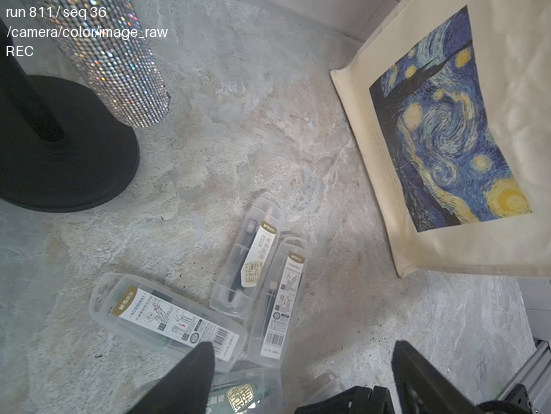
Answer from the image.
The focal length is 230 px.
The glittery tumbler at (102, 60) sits one hundred sixty-one millimetres from the gripper's fingertips.
